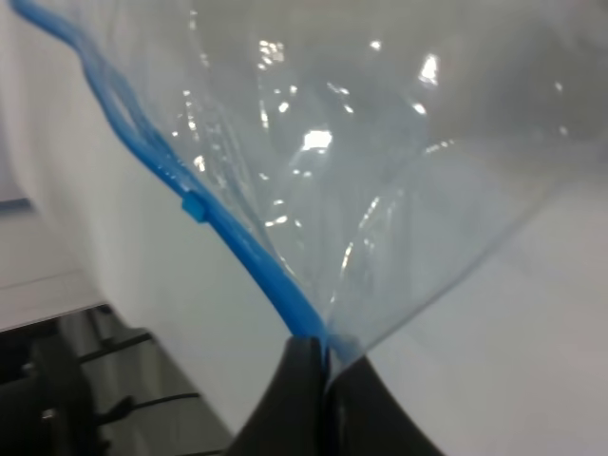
farther of the surface at (78, 93) and the surface at (43, 307) ... the surface at (43, 307)
the surface at (85, 250) → the surface at (78, 93) length ... 0.143 meters
camera depth of the surface at (284, 410) ... 0.087 meters
depth to the surface at (449, 294) ... 0.179 meters
sensor-to-surface at (542, 238) distance ... 0.146 meters
depth order the surface at (394, 431) vs the surface at (85, 250) - farther ... the surface at (85, 250)
